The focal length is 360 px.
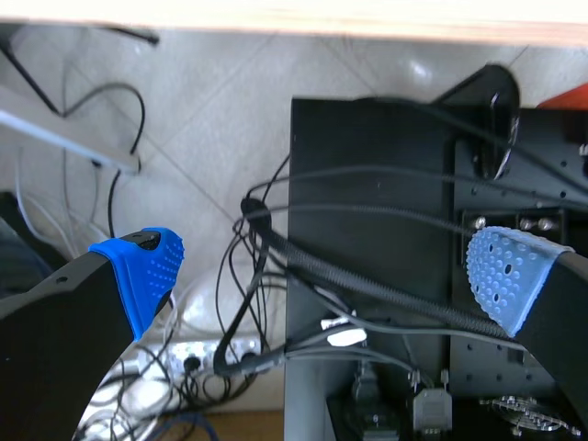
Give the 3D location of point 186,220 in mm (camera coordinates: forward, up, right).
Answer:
(867, 20, -263)

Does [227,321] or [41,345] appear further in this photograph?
[227,321]

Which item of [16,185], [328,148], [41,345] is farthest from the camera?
[16,185]

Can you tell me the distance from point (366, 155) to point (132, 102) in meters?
0.723

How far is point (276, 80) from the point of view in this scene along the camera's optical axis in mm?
879

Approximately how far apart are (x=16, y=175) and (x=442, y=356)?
0.978 metres

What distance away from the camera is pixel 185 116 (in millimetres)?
869

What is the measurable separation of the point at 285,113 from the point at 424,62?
0.372 metres

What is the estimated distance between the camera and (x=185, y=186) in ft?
2.845

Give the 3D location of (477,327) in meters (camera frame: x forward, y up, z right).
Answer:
(0.306, -0.085, 0.154)

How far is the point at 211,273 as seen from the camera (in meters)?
0.864

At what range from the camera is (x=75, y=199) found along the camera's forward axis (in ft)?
2.805

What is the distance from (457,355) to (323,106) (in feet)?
0.934

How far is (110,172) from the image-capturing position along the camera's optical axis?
860 millimetres

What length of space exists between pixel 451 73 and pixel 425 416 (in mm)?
856

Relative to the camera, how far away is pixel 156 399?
830 mm

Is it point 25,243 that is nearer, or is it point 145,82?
point 25,243

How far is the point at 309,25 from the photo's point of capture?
12.9cm

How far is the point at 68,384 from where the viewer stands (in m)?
0.071

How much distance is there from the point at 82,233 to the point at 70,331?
36.03 inches

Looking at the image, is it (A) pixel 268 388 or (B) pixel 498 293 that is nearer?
(B) pixel 498 293

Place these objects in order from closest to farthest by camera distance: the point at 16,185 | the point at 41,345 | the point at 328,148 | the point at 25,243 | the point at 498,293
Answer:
the point at 41,345 → the point at 498,293 → the point at 328,148 → the point at 25,243 → the point at 16,185

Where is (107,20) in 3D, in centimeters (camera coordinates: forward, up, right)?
(12.8, 7.4, -6.7)
